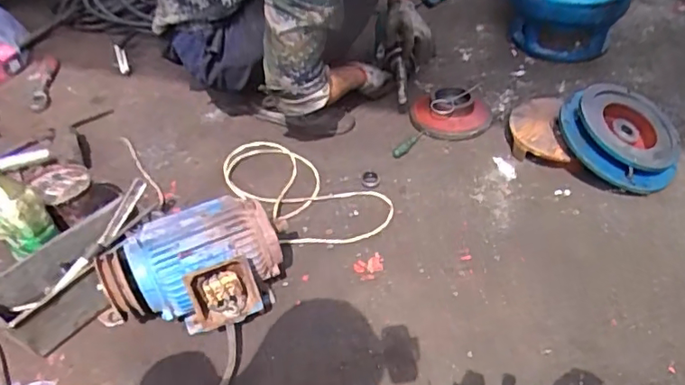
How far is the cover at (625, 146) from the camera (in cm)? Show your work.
Endpoints: (561, 138), (679, 138)
Actual size ≈ 27.0 cm
Size in pixels = 679 - 561 = 118 px
Focal length ≈ 550 px
Depth = focal length * actual size / size in pixels = 550 * 27.0 / 118 = 125.8 cm
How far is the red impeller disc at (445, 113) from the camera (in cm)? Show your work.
Endpoints: (409, 112), (491, 112)
Actual size ≈ 20.3 cm
Size in pixels = 491 - 409 = 82 px
Depth = focal length * actual size / size in pixels = 550 * 20.3 / 82 = 136.2 cm
